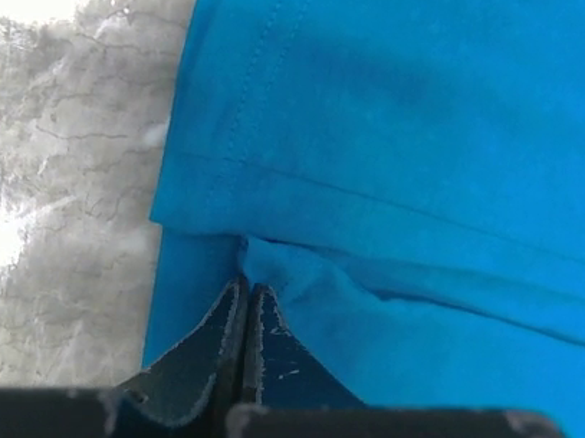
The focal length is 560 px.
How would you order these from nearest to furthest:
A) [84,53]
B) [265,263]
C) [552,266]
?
1. [84,53]
2. [265,263]
3. [552,266]

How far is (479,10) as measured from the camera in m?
0.150

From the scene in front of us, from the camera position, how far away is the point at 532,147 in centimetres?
16.5

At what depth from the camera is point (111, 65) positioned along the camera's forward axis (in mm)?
133

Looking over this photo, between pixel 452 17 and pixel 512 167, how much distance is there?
0.046 metres

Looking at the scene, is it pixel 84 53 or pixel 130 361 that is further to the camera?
pixel 130 361

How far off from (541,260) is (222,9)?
0.389 feet

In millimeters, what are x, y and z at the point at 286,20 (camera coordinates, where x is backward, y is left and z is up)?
(-136, 1, 48)

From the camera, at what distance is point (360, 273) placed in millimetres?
163

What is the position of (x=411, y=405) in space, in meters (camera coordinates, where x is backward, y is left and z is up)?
(-0.186, -0.039, -0.062)

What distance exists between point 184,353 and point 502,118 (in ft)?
0.373

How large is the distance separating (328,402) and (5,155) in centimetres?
9.9

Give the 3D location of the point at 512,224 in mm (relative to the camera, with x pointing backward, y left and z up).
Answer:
(-166, -64, -2)

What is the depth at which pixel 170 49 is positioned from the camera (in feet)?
0.446

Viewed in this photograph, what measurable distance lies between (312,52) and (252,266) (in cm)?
5.8

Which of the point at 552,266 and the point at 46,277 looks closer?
the point at 46,277

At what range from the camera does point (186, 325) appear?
6.08 inches

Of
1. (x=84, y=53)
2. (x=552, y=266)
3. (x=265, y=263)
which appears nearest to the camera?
(x=84, y=53)

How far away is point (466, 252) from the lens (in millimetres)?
165

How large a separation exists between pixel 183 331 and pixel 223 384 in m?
0.076

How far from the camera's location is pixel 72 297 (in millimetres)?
145

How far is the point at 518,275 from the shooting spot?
173mm

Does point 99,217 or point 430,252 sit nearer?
point 99,217
